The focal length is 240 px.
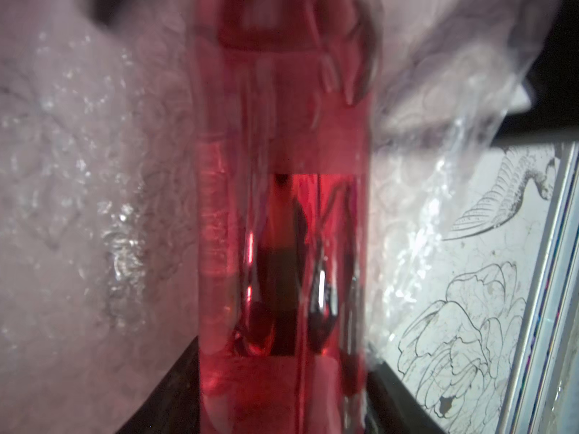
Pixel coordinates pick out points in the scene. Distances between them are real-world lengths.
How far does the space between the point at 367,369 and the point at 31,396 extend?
0.361 feet

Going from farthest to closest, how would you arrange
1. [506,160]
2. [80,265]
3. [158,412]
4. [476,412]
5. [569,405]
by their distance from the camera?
1. [569,405]
2. [476,412]
3. [506,160]
4. [80,265]
5. [158,412]

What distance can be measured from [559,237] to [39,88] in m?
0.332

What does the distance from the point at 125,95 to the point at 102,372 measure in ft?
0.301

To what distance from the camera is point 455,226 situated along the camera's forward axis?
155 millimetres

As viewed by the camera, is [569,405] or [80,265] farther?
[569,405]

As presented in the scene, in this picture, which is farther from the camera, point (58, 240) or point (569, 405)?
point (569, 405)

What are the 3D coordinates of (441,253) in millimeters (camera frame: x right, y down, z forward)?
(93, 21, 153)

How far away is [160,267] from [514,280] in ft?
0.788

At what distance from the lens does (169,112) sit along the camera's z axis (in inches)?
3.36

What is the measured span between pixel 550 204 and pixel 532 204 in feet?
0.087

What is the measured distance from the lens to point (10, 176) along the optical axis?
0.071m

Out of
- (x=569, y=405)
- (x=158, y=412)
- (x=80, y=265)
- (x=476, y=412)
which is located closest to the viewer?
(x=158, y=412)

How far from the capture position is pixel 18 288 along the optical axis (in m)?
0.075

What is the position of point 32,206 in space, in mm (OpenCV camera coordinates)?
(-80, -3, 74)

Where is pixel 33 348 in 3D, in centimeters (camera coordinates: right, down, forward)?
(-8.4, 4.0, 7.9)

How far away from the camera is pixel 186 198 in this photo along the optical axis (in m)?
0.091

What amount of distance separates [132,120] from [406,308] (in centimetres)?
16.0

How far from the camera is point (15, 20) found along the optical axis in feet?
0.220

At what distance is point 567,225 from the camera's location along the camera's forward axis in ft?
0.687

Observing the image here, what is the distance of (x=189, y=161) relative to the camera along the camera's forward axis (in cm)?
9.0

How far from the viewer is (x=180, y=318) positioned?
96mm
